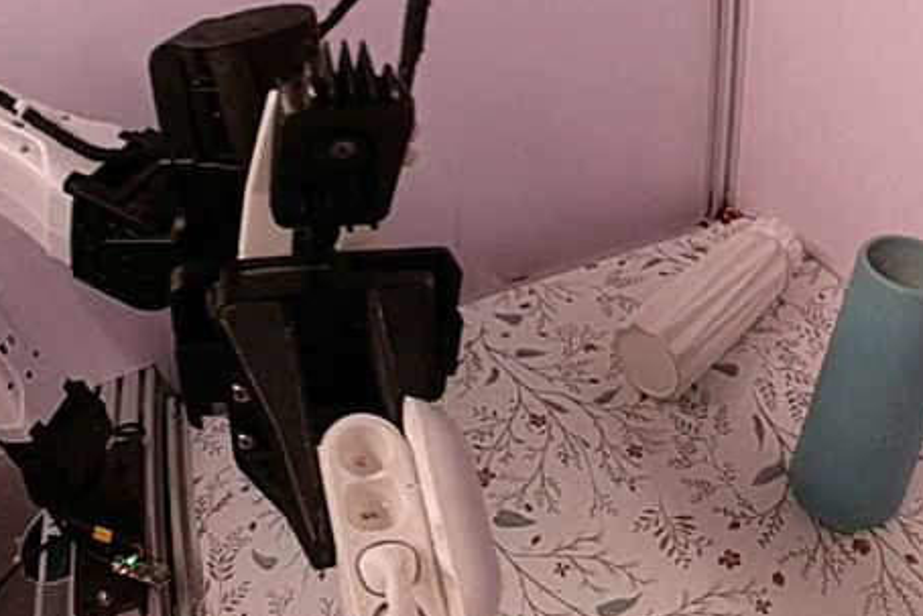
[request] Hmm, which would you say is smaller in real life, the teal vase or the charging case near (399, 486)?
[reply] the charging case
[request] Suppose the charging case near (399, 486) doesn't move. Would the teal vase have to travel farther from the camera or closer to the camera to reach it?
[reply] closer
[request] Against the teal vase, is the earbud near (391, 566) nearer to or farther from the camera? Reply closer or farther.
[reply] closer
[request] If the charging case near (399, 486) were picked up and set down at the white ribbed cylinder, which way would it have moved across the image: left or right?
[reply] right
